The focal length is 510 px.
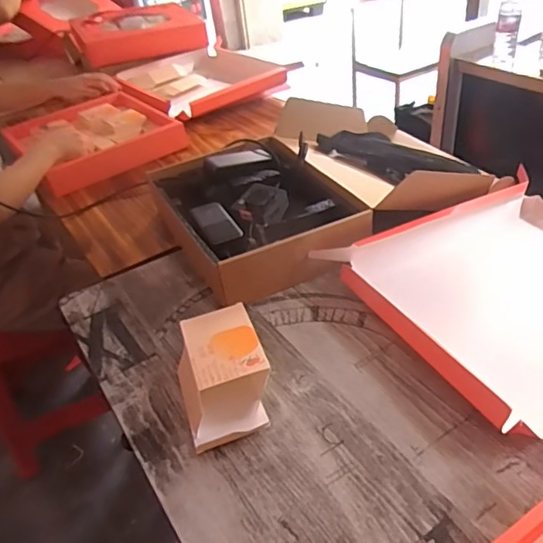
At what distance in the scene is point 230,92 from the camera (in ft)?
4.604

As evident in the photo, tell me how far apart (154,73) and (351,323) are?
1.228 m

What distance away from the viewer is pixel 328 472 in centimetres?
52.0

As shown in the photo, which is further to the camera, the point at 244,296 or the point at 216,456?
the point at 244,296

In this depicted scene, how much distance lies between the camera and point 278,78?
1458 millimetres

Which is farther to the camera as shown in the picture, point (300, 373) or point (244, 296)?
point (244, 296)

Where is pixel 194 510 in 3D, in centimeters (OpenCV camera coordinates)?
(-7.6, 23.9, 50.8)

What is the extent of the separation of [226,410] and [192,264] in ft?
1.123

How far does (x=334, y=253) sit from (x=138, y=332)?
1.009 ft

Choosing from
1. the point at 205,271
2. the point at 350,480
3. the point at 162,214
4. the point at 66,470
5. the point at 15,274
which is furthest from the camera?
the point at 66,470

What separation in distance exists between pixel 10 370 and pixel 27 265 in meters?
0.368

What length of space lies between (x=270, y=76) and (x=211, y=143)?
29.0 cm

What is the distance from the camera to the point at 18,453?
1382mm

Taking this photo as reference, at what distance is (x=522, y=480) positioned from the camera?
48.2cm

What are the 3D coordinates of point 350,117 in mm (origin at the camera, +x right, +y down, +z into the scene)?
(172, -334, 1116)

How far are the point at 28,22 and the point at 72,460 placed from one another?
1629 millimetres

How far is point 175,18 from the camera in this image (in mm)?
1804

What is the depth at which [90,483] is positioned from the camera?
139.5 cm

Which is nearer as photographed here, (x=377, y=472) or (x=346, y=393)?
(x=377, y=472)

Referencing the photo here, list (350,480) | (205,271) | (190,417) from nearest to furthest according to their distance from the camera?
(350,480) → (190,417) → (205,271)

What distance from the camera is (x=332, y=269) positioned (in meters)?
0.791

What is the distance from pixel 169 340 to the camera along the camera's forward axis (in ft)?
2.370

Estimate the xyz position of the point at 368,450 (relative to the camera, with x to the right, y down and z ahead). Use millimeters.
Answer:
(104, 193, 534)
